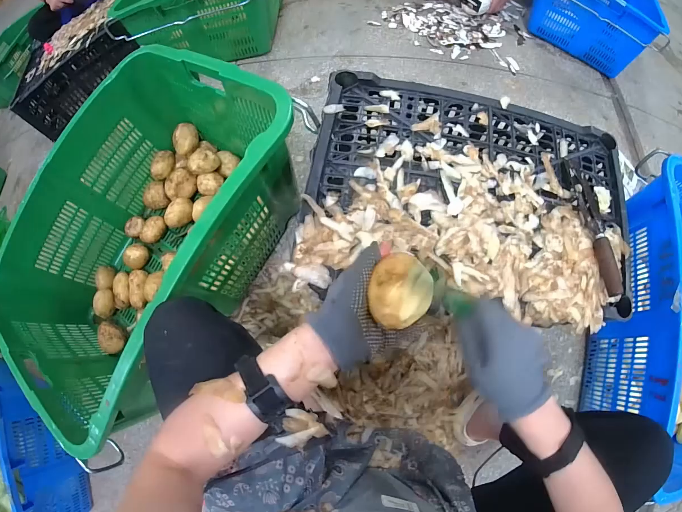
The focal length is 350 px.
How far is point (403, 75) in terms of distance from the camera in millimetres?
881

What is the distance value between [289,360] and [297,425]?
6.1 centimetres

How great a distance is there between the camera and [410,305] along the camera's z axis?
0.283m

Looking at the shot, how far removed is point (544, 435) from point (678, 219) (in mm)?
495

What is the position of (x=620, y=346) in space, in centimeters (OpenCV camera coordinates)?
(58.2, 18.0, 52.9)

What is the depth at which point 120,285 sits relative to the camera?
71.8cm

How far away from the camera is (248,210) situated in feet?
1.753

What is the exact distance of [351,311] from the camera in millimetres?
299

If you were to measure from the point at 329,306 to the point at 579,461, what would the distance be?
28.8 centimetres

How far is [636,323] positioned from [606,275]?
21.2 centimetres

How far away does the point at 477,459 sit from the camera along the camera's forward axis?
640mm

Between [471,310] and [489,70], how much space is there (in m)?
0.937

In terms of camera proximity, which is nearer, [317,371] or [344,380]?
[317,371]

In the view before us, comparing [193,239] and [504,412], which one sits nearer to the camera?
[504,412]

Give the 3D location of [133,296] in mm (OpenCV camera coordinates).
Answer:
(-497, 86, 716)

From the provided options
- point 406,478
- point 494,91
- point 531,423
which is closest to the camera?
point 531,423

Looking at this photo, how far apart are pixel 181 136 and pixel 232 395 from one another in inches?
26.95

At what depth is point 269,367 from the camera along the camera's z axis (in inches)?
11.37

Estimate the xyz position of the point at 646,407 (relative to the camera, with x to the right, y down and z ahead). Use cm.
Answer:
(55.8, 26.9, 40.0)

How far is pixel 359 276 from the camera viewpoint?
31.0cm

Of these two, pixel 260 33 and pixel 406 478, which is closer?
pixel 406 478

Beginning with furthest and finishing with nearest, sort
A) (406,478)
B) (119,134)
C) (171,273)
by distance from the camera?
(119,134) > (406,478) > (171,273)

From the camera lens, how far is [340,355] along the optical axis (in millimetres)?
297
